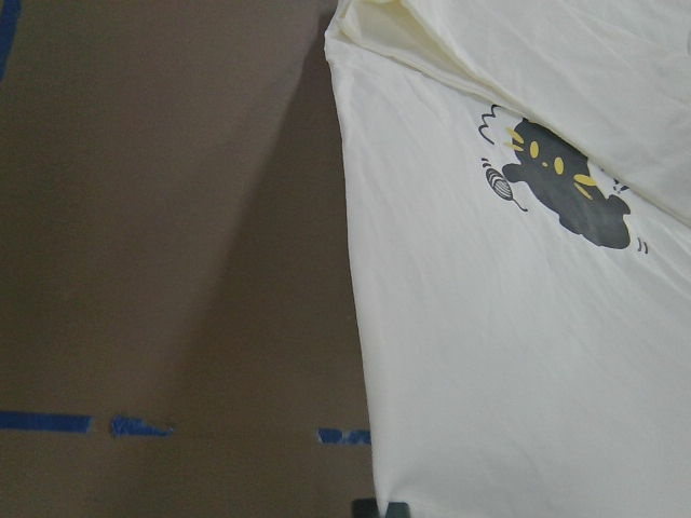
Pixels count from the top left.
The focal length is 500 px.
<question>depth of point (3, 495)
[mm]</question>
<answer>259mm, roughly.</answer>
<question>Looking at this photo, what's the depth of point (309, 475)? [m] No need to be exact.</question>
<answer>0.32m, roughly.</answer>
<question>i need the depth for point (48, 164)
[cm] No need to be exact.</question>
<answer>About 30cm from the camera.</answer>
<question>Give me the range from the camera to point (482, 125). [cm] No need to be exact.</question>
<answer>It's roughly 38cm from the lens.</answer>
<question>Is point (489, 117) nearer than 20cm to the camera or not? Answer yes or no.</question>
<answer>No.</answer>
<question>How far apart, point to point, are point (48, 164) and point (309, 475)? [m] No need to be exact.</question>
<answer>I'd say 0.25m.</answer>
